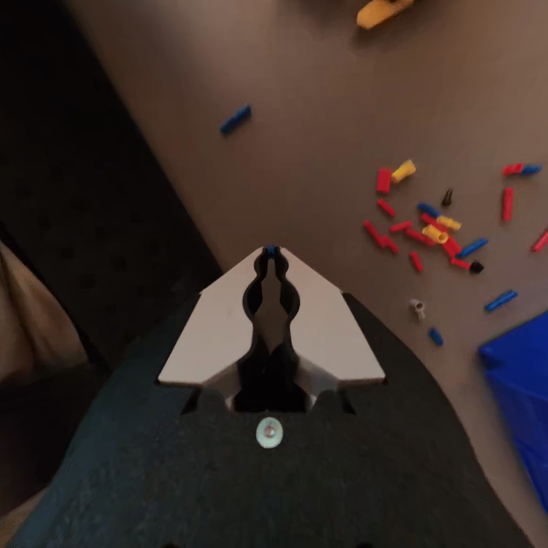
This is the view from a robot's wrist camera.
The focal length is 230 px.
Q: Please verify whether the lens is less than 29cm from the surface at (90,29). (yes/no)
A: yes
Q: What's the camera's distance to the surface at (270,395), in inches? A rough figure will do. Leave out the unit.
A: 7
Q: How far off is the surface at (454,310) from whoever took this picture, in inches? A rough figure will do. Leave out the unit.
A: 7
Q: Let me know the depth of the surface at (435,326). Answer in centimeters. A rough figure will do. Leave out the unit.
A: 18
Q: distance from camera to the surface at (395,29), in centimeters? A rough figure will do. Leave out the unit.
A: 15
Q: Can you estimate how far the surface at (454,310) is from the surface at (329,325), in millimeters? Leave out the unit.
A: 161
